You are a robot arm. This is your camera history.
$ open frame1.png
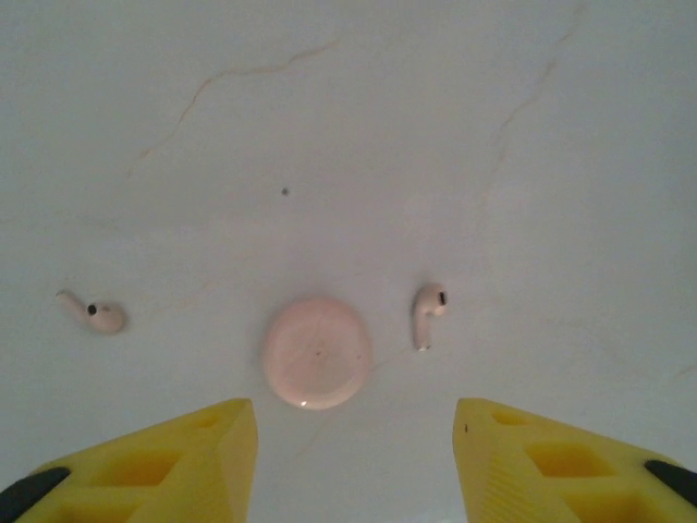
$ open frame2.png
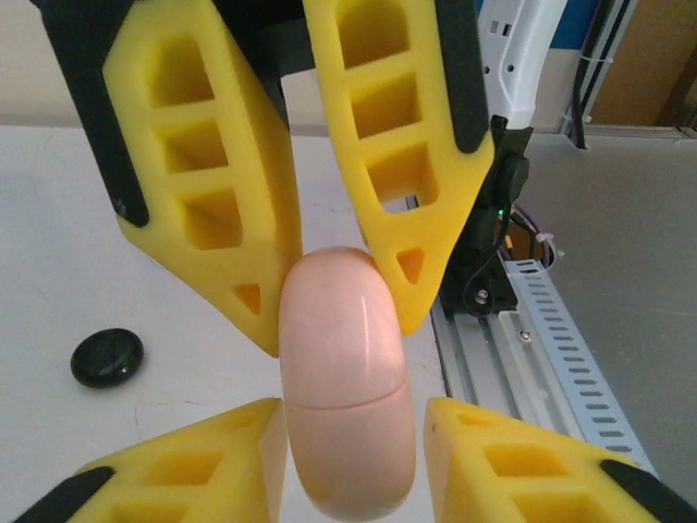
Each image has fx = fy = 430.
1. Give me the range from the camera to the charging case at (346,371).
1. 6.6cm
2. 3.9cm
1.
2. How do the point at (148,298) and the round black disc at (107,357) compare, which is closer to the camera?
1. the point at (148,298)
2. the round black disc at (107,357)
2.
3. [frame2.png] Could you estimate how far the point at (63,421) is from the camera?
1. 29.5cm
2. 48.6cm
1.
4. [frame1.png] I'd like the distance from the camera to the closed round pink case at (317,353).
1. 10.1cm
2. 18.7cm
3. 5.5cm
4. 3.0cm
2.
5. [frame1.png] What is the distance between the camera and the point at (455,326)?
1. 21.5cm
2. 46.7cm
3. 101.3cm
1.
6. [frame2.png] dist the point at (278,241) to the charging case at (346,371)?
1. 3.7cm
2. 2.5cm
2.
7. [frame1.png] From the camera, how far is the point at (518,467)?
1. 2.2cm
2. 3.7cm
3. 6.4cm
3.
